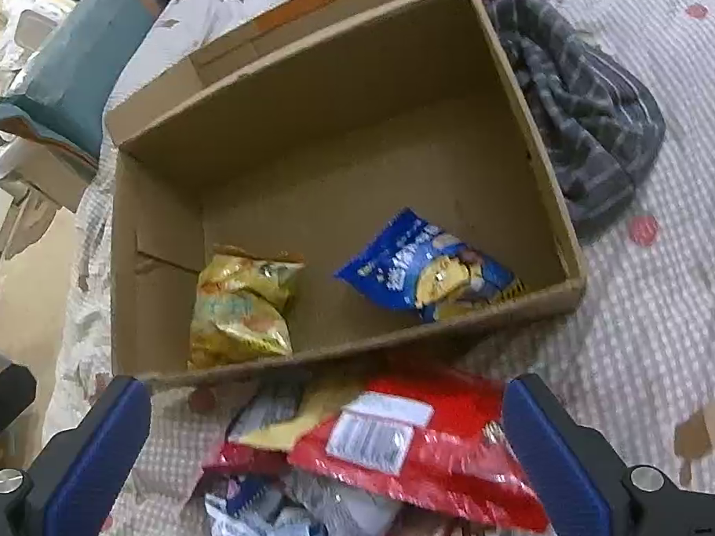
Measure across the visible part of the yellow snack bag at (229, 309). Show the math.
Physical size ≈ 6.3 cm
Opposite edges: (194, 305), (284, 316)
Apparent size = √((284 − 194)² + (316 − 305)²) = 91 px
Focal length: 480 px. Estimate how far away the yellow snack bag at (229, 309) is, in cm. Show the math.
Distance from the camera = focal length × physical size / apparent size = 480 × 6.3 / 91 = 33.2 cm
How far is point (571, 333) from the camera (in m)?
0.242
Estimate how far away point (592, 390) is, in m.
0.218
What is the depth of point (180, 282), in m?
0.378
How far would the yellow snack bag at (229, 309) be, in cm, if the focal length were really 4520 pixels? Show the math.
Distance from the camera = focal length × physical size / apparent size = 4520 × 6.3 / 91 = 312.9 cm
